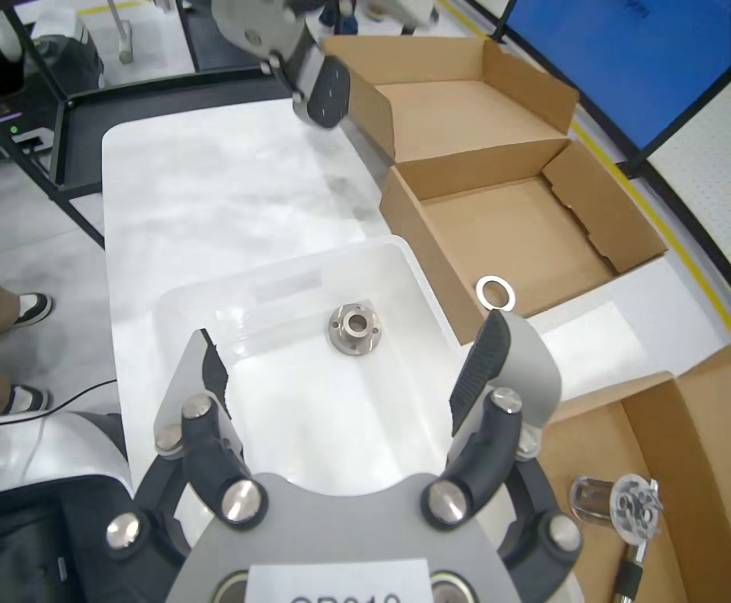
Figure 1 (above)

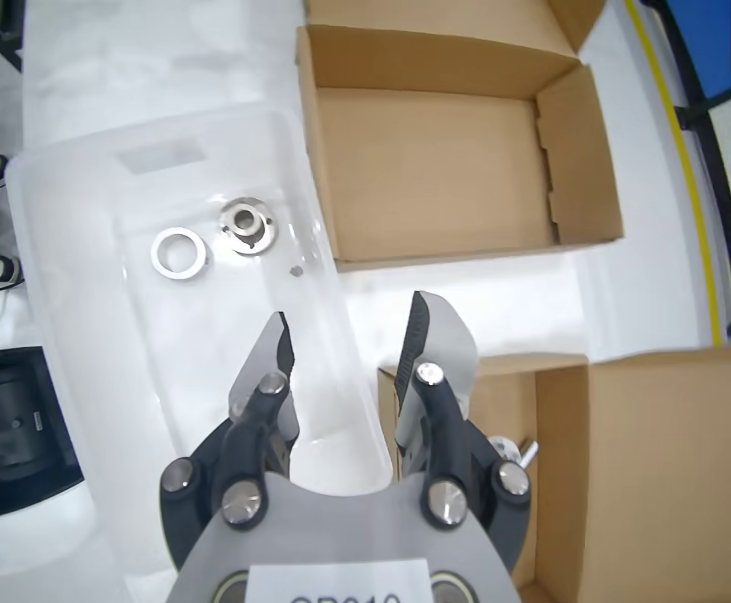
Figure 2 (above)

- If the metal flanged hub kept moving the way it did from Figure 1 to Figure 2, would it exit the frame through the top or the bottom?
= the top
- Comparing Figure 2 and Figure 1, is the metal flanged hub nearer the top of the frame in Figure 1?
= no
